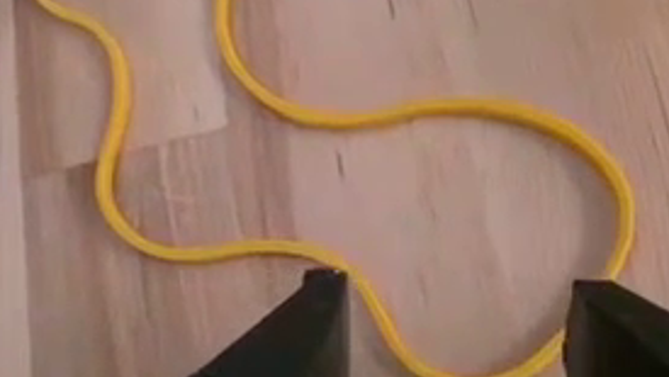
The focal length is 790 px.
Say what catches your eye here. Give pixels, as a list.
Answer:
- yellow band [327, 164]

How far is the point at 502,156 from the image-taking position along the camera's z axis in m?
0.141

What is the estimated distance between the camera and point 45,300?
0.153m

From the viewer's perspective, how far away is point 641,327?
8.4cm

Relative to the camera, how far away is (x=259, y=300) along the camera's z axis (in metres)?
0.144

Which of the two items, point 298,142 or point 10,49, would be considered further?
point 10,49

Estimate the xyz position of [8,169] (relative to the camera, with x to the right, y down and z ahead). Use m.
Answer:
(-0.065, -0.004, 0.163)

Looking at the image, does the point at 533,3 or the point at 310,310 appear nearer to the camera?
the point at 310,310

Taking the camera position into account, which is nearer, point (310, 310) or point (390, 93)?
point (310, 310)

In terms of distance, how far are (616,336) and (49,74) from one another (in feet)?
0.422

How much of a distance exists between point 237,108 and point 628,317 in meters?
0.092

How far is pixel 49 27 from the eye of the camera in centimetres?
17.1

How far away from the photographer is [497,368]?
0.131 metres

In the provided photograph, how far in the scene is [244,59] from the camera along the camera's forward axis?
15.8 cm

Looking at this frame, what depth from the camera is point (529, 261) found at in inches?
5.31

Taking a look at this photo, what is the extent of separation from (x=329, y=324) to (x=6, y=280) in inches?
3.60

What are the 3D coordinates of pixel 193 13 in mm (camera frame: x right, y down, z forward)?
(-29, -36, 164)
